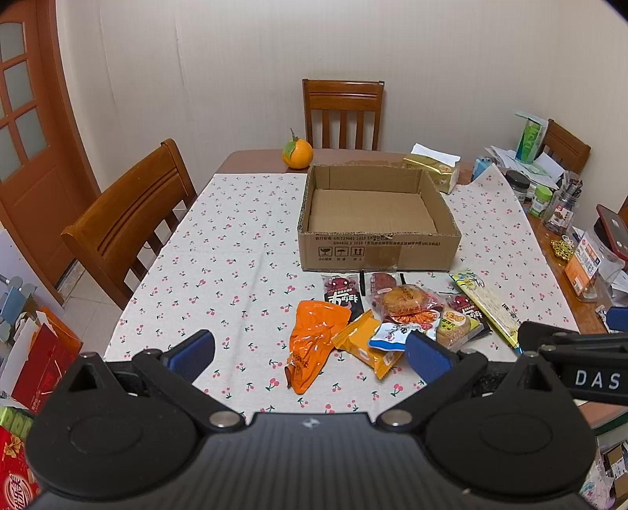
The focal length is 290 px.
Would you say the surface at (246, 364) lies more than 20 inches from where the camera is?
no
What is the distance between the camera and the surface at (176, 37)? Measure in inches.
~41.7 inches
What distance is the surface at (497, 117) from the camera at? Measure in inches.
~47.5 inches
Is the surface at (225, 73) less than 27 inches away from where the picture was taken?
no
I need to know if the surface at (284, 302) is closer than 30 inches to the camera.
yes
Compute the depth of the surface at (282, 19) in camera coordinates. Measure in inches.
~40.2 inches
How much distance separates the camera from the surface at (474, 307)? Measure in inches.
~15.3 inches
